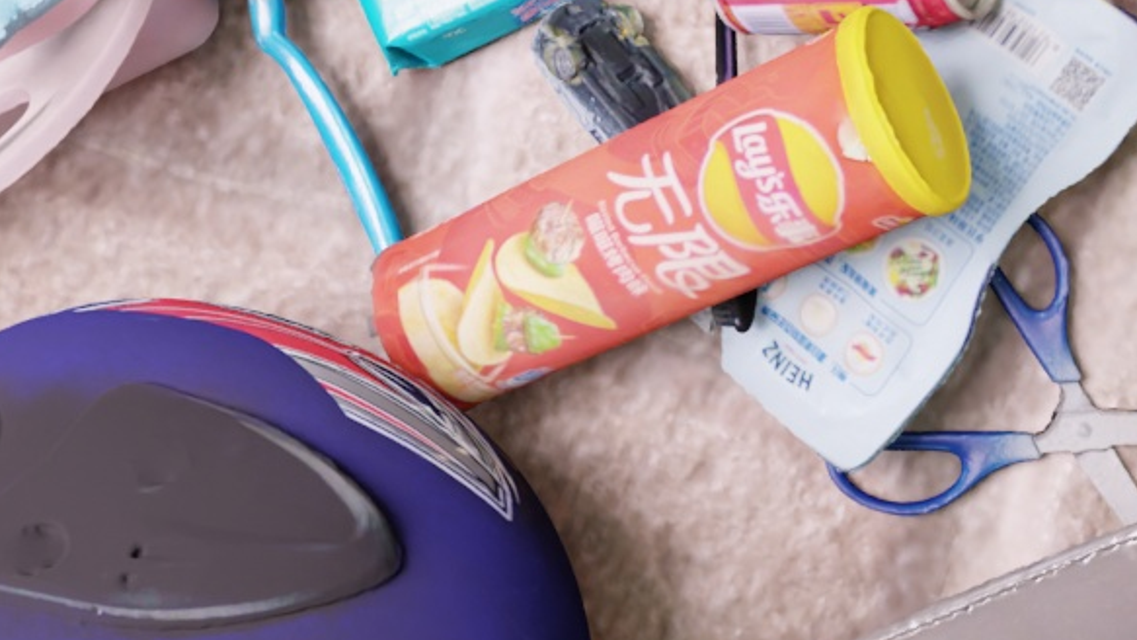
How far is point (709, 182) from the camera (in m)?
0.58
